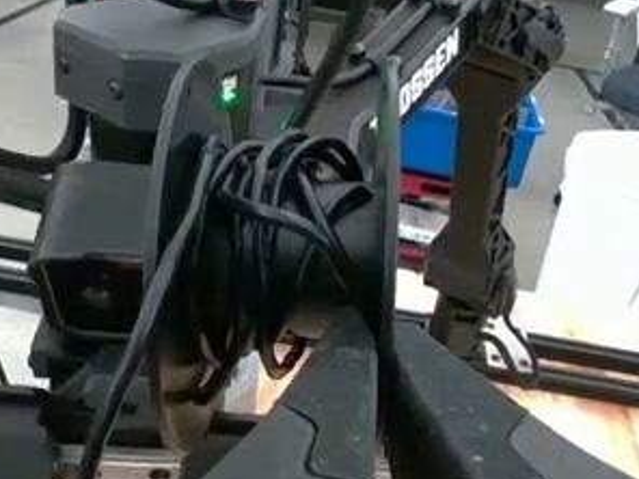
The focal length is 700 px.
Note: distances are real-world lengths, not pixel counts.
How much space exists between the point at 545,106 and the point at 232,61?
3.84 metres

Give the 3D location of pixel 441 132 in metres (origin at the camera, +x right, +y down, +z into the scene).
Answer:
(0.362, -0.317, 2.067)

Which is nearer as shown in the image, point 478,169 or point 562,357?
point 478,169

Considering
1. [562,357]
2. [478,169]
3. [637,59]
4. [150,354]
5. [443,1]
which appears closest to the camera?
[150,354]

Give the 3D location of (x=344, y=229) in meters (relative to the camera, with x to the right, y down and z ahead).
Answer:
(0.004, -0.002, 0.121)

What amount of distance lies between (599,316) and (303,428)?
0.88 meters

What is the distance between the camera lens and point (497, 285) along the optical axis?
0.69 meters

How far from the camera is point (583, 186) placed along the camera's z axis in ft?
5.92

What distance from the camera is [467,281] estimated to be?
26.64 inches

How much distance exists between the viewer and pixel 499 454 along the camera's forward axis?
0.07 m

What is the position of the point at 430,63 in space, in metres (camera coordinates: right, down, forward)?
(0.064, -0.101, 0.399)

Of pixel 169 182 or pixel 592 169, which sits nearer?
pixel 169 182

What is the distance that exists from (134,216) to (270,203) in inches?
3.04

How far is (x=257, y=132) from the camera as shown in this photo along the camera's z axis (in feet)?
1.03

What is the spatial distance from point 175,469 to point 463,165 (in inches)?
17.14

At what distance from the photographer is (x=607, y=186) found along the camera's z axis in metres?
1.73

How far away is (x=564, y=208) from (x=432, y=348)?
193.3 cm

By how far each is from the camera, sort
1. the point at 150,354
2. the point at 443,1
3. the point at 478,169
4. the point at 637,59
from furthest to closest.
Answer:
the point at 637,59 > the point at 478,169 > the point at 443,1 > the point at 150,354

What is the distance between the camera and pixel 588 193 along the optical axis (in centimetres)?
179.3

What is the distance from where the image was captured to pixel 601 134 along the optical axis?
189.9 cm

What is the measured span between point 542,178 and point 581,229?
4.037 feet

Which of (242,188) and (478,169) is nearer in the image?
(242,188)

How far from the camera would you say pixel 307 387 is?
0.08 meters
